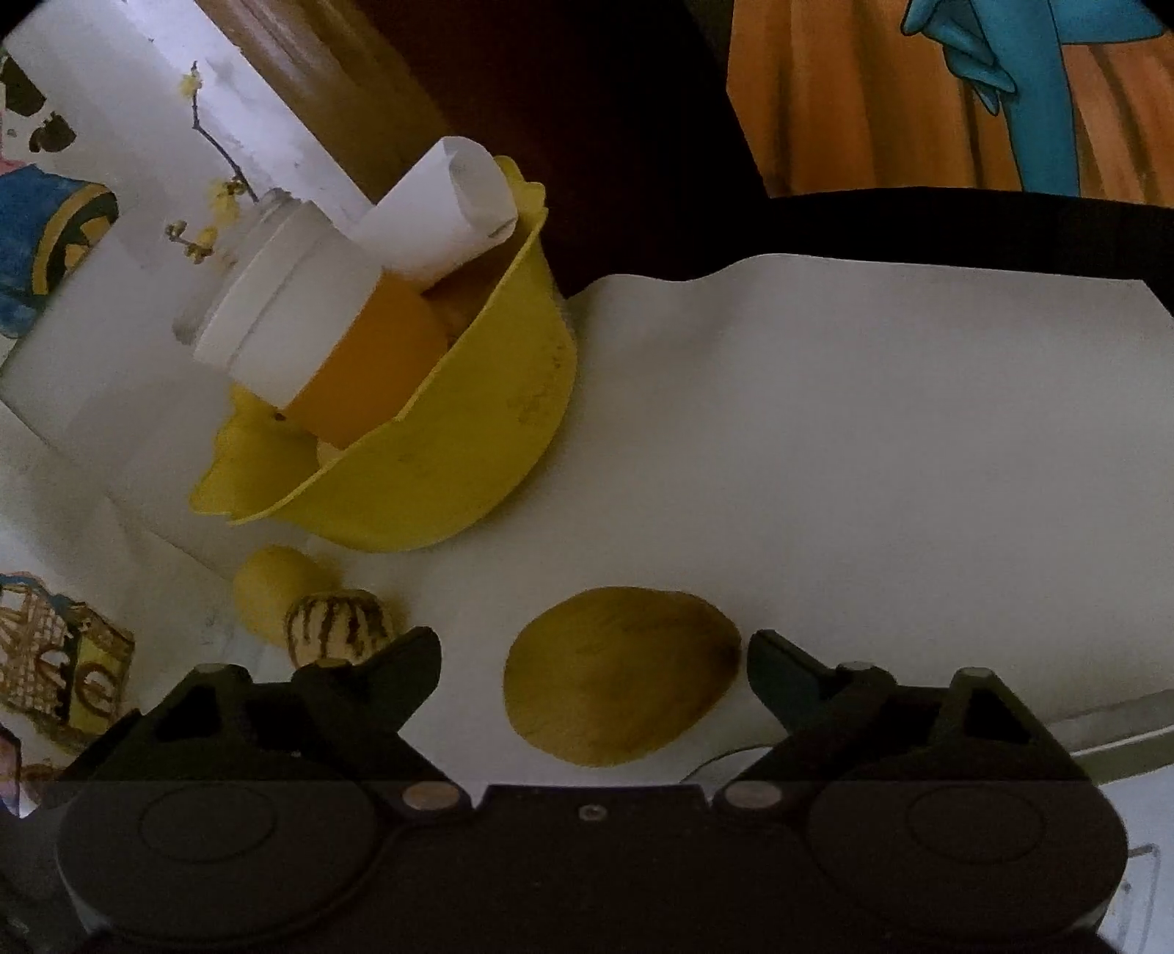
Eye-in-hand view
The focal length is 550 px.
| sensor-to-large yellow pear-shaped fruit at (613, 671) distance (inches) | 5.5 |
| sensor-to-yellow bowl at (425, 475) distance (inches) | 7.7 |
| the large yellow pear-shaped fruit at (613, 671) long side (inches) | 2.8 |
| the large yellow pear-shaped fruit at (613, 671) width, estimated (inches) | 2.0 |
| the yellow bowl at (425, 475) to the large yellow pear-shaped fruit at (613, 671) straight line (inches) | 4.1 |
